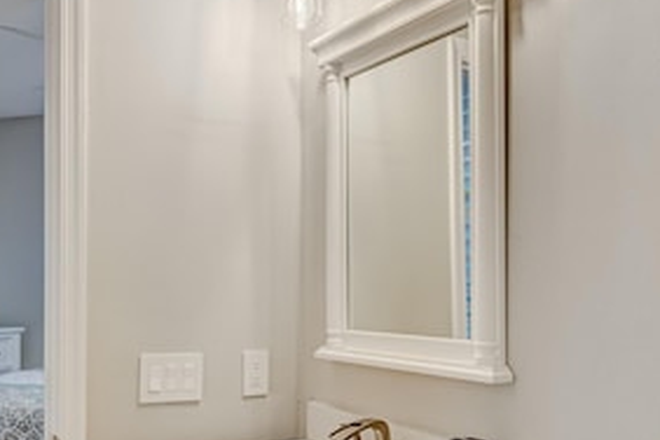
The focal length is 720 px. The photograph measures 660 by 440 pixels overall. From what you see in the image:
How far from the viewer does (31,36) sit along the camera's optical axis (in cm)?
422

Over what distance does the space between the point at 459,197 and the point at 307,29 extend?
0.79 m

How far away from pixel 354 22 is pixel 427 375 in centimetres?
86

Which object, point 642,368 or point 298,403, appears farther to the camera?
point 298,403

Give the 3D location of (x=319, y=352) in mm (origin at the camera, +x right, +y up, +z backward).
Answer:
(-31, -353, -1883)

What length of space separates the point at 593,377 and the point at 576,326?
0.09 m

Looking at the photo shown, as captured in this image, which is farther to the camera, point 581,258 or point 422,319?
point 422,319

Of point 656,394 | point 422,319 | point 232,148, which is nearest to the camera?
point 656,394

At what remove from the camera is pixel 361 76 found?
186 centimetres

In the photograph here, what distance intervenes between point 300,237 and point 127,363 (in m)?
0.61

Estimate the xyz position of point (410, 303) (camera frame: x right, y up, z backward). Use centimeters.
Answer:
(18, -20, -167)

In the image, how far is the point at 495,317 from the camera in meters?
1.43

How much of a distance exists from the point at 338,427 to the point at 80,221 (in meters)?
0.83

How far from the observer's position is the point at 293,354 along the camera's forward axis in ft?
6.74

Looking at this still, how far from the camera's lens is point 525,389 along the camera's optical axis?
1.39 metres

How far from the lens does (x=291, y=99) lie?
6.82ft

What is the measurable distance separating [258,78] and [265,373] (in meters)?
0.82

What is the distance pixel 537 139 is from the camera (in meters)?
1.41

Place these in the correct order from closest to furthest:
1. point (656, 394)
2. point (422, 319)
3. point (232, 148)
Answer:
point (656, 394) → point (422, 319) → point (232, 148)

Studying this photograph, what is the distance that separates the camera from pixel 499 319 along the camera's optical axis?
4.68 ft

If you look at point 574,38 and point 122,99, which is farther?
point 122,99

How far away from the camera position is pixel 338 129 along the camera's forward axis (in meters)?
1.92

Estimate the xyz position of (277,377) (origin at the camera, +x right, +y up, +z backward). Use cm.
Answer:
(-15, -45, -202)
